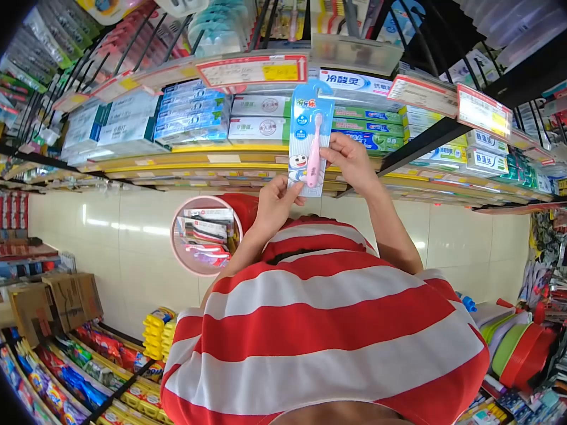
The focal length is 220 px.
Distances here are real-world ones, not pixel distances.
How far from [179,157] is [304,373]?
0.620m

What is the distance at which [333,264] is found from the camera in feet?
0.967

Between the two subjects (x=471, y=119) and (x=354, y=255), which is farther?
(x=354, y=255)

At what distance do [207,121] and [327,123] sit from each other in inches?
11.12

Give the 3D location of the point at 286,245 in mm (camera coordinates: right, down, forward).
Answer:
(5, 62, 410)

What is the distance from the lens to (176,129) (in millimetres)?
450

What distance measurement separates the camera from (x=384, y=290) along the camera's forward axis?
0.229 metres

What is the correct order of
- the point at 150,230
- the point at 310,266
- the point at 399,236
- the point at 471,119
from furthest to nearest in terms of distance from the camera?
the point at 150,230
the point at 399,236
the point at 310,266
the point at 471,119

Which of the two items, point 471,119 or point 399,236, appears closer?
point 471,119

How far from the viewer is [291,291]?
0.778ft

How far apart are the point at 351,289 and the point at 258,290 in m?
0.111

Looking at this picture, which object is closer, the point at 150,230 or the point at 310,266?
the point at 310,266

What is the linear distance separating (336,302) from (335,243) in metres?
0.192

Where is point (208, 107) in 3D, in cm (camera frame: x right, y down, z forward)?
(-17.8, -24.4, 44.8)

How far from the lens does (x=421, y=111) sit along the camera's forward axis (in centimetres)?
42.7

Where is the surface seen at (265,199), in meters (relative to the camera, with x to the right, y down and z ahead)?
(-0.032, -0.022, 0.380)

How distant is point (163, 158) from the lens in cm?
58.2

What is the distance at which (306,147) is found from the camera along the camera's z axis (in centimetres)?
34.8

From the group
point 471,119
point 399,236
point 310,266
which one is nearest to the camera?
point 471,119

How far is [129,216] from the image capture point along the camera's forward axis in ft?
4.902

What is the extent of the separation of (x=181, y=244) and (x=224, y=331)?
2.379 ft

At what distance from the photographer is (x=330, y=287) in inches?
9.67

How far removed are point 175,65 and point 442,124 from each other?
0.385 meters
